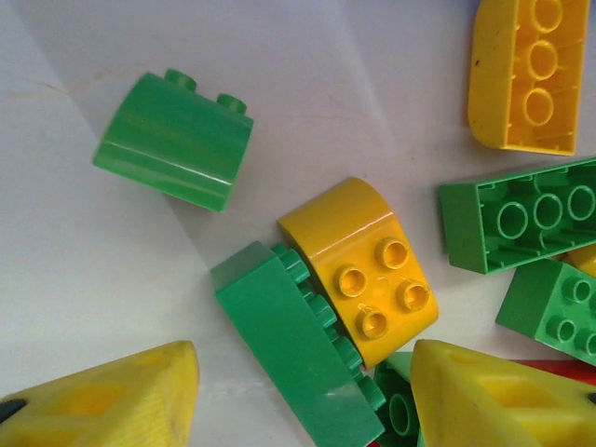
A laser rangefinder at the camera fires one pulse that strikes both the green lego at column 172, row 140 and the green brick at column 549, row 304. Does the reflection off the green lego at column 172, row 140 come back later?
no
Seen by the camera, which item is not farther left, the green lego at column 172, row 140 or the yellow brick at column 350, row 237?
the yellow brick
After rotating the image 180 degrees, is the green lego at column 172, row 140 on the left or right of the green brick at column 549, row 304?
right
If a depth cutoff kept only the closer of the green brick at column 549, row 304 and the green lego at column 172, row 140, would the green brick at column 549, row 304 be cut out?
yes
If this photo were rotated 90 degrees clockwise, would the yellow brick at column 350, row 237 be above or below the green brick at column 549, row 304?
above
